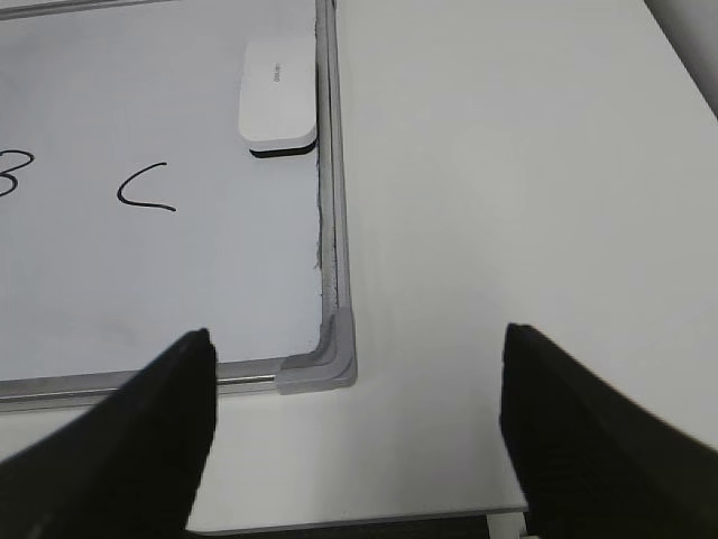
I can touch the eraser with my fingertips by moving 55 millimeters left, 3 millimeters up and 351 millimeters forward.
